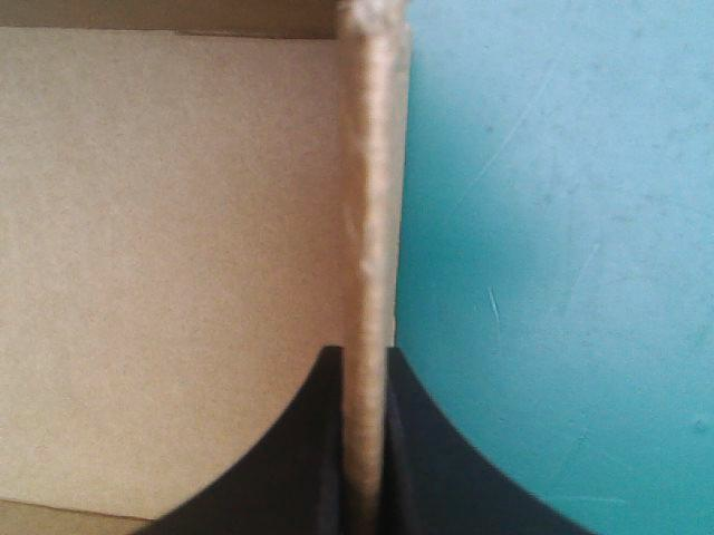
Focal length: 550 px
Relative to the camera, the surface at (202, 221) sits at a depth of 17.8 centimetres.
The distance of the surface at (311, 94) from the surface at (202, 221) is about 5.4 centimetres.
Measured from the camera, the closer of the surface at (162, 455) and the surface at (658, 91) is the surface at (658, 91).
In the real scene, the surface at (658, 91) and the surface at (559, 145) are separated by 3.0 centimetres, point to point.
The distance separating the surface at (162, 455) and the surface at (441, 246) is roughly 12.6 centimetres.
